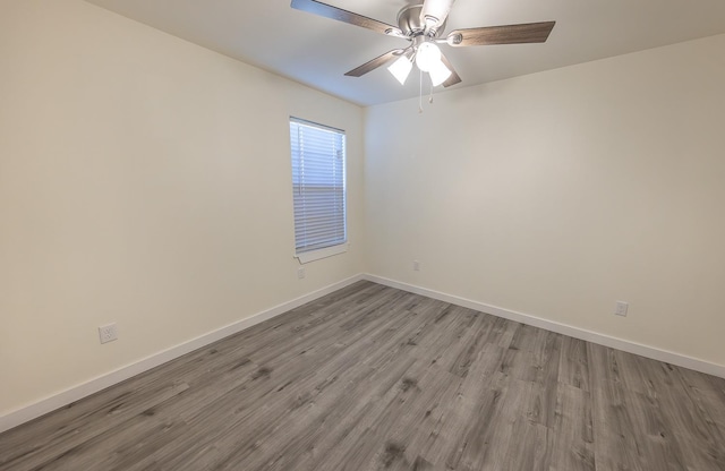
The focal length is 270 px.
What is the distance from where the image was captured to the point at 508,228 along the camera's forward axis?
9.21 feet

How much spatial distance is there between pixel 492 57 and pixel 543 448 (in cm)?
267

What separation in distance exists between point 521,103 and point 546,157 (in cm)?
57

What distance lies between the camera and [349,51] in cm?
210

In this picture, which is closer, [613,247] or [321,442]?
[321,442]

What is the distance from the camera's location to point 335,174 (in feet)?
11.4

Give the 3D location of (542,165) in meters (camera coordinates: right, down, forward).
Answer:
(1.68, -0.65, 2.57)

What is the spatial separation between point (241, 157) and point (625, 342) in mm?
3704

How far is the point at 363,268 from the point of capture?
13.3 feet

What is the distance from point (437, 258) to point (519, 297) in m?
0.93

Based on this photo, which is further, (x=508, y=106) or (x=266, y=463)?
(x=508, y=106)

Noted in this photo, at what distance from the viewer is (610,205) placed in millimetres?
2311

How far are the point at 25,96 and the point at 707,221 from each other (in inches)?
175

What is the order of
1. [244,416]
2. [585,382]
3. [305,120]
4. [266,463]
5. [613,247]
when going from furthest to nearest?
[305,120] → [613,247] → [585,382] → [244,416] → [266,463]

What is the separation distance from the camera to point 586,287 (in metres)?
2.47

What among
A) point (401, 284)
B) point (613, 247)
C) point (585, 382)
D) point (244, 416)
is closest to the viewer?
point (244, 416)

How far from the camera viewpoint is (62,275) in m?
1.67

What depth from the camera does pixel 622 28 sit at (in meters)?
1.80

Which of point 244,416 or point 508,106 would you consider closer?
point 244,416

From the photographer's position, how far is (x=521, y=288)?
280 centimetres

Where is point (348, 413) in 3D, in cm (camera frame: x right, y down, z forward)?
(-9, 109, 168)

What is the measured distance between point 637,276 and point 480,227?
1285mm

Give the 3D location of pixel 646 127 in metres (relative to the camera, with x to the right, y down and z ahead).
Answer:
(2.20, -0.84, 2.13)
